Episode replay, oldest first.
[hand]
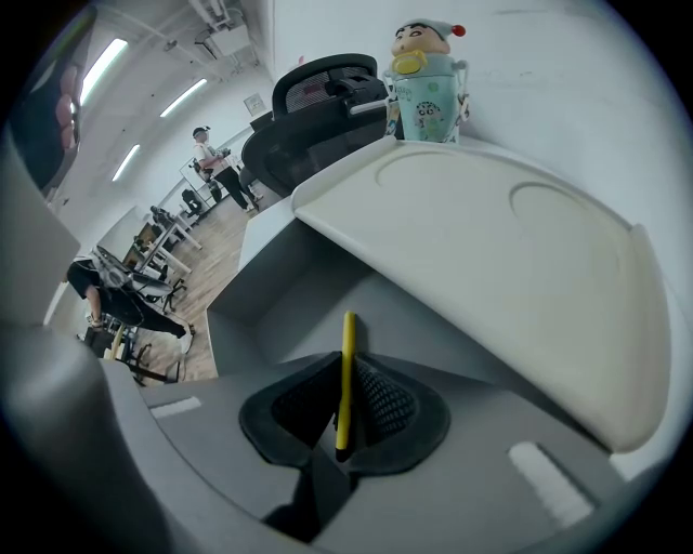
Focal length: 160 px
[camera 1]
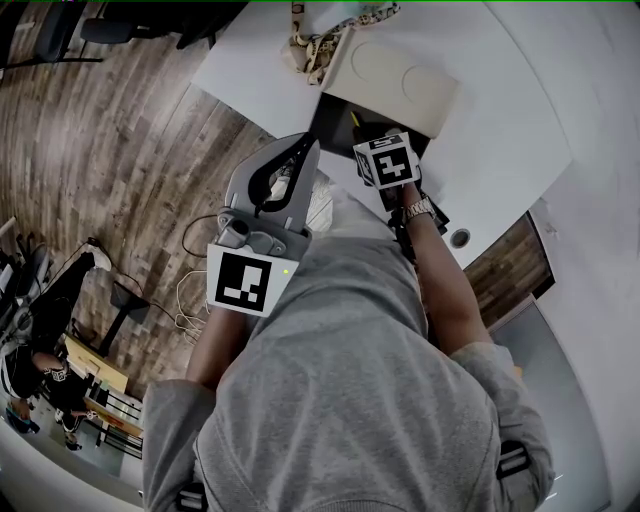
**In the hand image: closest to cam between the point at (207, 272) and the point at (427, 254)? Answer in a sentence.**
Between the point at (207, 272) and the point at (427, 254), the one more in the foreground is the point at (427, 254).

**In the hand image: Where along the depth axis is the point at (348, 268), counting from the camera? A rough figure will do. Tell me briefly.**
The point at (348, 268) is at a depth of 153 mm.

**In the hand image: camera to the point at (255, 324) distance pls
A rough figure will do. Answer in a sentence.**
Relative to the camera, the point at (255, 324) sits at a depth of 150 mm.

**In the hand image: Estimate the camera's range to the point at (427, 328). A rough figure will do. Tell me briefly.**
The depth of the point at (427, 328) is 104 mm.

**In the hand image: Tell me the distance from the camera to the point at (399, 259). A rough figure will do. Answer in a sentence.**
Seen from the camera, the point at (399, 259) lies at a depth of 72 mm.

